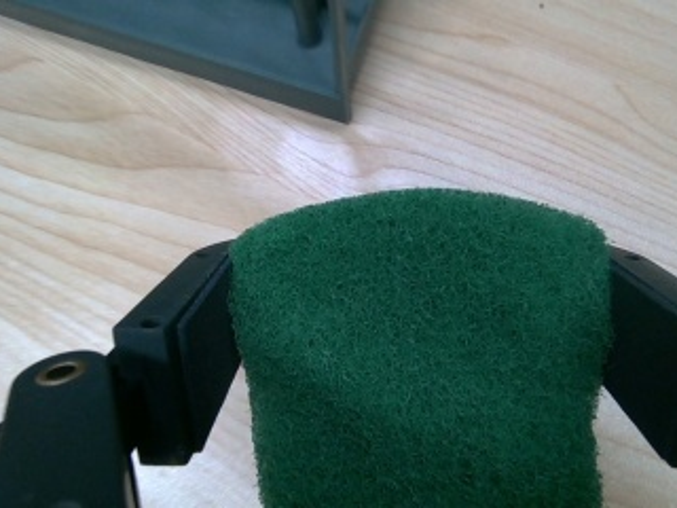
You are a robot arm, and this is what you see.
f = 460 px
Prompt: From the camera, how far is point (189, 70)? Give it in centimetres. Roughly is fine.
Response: 18 cm

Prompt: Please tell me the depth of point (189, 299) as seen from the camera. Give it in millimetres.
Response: 75 mm

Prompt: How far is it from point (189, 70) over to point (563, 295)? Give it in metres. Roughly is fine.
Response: 0.16 m

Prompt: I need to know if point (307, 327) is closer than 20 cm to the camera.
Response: Yes

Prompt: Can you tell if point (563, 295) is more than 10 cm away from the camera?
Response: No

